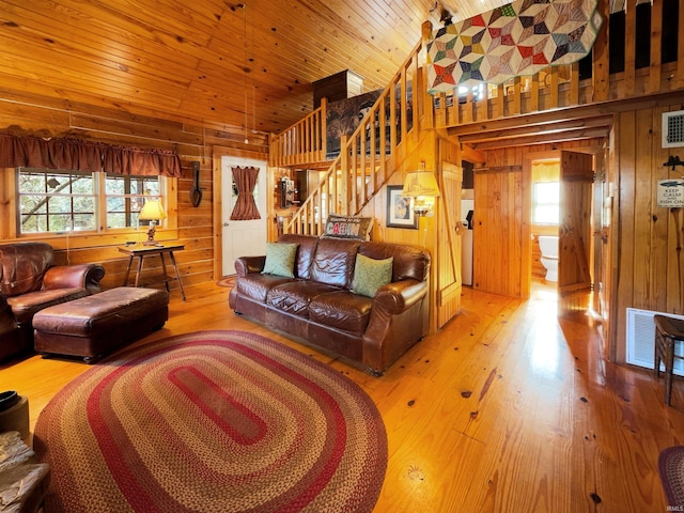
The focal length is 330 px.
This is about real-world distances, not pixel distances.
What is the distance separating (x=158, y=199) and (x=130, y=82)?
1542 millimetres

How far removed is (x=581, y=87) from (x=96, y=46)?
4513 mm

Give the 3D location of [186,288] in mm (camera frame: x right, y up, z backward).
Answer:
(-2457, -498, -5164)

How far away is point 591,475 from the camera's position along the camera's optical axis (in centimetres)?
158

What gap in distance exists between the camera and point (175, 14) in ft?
10.7

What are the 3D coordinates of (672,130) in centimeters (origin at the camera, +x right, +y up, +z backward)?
(242, 92, -239)

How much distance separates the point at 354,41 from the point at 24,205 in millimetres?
4588

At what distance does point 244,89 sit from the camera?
4.79 meters

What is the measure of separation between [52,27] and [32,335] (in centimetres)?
283

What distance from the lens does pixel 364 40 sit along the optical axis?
15.1 feet

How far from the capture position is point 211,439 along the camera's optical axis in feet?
5.99

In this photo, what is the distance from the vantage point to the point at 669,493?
58.4 inches

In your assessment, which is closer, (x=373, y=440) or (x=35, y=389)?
(x=373, y=440)

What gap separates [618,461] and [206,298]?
14.7 feet

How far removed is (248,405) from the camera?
7.02 feet

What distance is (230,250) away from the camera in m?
5.85

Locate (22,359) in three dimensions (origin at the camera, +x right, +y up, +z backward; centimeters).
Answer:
(-272, -88, -279)

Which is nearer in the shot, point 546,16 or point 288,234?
point 546,16

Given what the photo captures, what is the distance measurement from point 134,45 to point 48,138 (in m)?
1.47

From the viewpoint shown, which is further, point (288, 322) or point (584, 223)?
point (584, 223)

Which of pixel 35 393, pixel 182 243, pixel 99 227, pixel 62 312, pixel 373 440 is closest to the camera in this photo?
pixel 373 440

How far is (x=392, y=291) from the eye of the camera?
2549 mm

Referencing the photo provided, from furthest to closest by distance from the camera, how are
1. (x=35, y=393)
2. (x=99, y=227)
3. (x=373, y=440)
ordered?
(x=99, y=227) → (x=35, y=393) → (x=373, y=440)
